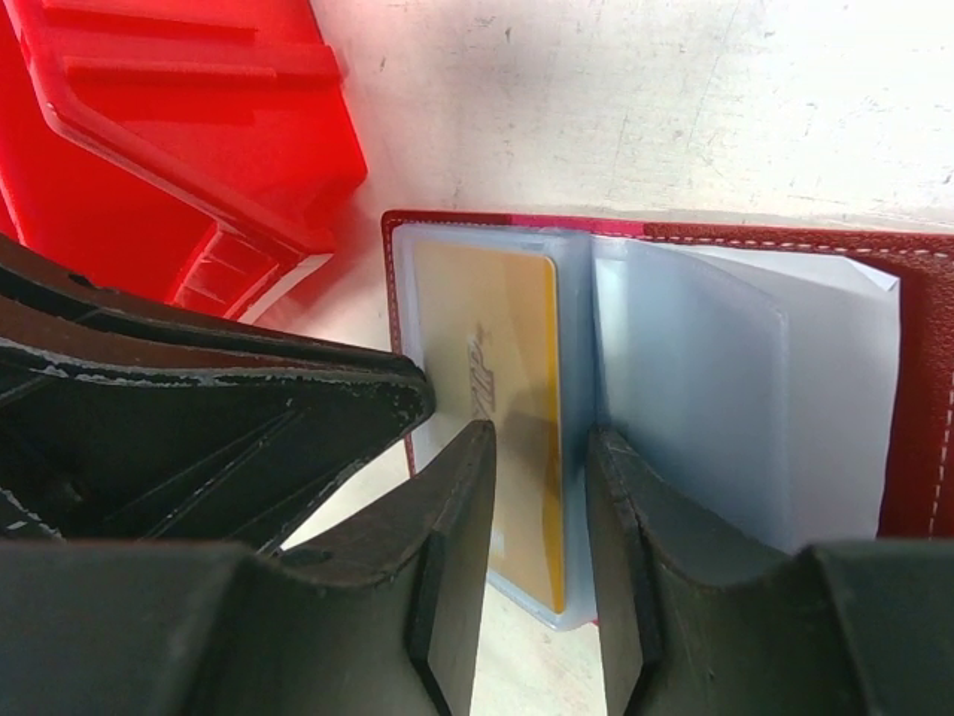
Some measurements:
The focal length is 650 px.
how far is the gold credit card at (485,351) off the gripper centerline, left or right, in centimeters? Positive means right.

-1.3

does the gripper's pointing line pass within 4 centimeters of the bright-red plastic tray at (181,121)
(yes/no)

No.

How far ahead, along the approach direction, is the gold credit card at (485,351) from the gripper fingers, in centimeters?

2.0

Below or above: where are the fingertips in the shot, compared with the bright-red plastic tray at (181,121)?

Below.

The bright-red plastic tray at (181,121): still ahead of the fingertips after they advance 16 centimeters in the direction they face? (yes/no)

No.

